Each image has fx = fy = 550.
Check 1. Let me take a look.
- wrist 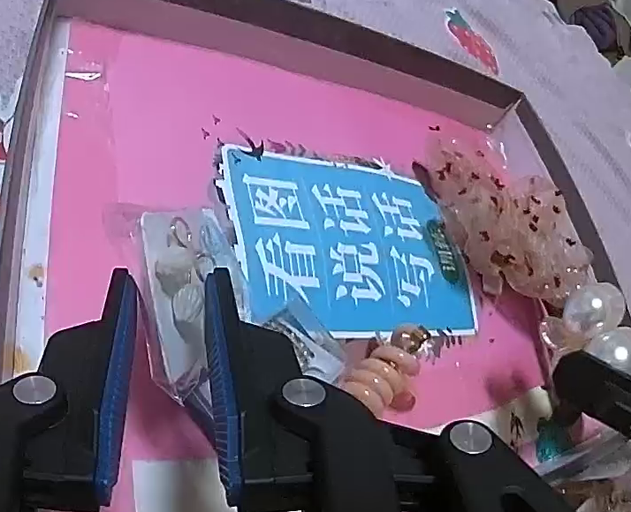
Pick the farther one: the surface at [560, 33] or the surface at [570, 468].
the surface at [560, 33]

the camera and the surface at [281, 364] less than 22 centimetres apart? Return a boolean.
true

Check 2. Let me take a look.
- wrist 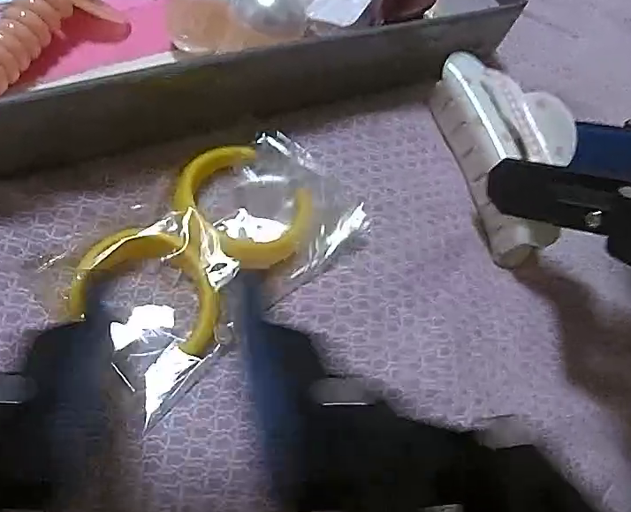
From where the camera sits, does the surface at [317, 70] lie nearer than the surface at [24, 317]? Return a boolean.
false

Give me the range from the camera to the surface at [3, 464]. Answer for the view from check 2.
approx. 7 centimetres

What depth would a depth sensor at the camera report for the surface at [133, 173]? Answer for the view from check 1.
approx. 19 centimetres

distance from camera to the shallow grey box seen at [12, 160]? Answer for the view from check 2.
approx. 12 centimetres

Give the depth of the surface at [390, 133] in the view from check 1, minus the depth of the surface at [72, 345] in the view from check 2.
19 centimetres

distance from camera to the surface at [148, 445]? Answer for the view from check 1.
approx. 14 centimetres

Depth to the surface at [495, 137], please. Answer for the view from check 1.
approx. 36 centimetres

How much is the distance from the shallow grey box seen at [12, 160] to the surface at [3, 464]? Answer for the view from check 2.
approx. 8 centimetres

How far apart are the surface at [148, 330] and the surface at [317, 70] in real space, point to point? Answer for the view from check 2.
approx. 9 centimetres

